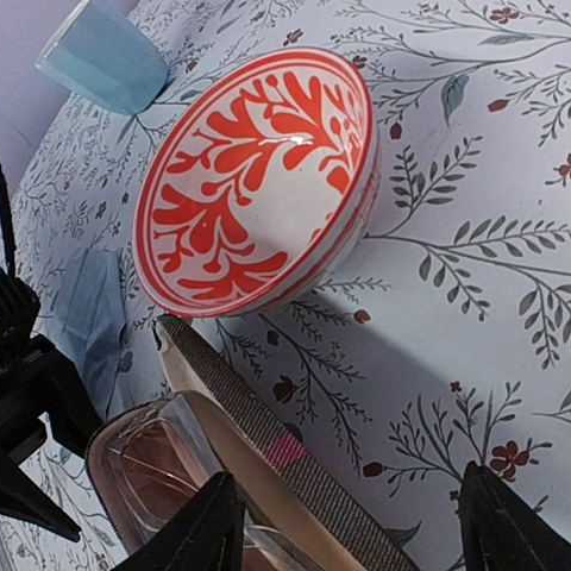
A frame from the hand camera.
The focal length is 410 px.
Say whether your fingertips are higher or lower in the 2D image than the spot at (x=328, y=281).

Lower

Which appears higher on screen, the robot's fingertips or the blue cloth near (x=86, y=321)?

The blue cloth near (x=86, y=321)

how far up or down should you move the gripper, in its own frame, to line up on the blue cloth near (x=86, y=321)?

Down: 5.1 cm

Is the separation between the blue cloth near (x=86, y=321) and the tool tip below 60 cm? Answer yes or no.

Yes

